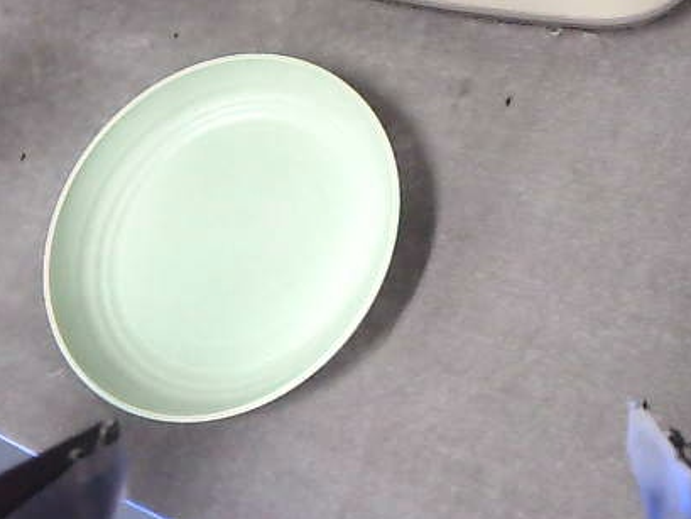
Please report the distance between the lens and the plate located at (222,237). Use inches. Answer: 15.7
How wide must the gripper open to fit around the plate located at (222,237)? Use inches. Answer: 7.6
